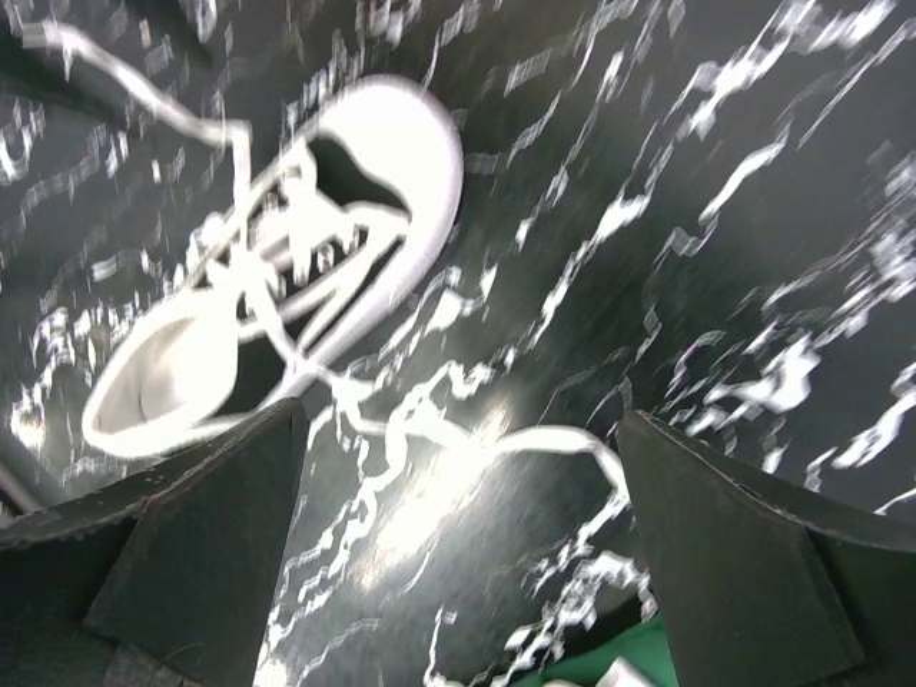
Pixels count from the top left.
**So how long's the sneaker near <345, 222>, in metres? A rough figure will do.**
0.24m

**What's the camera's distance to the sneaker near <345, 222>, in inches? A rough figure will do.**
11in

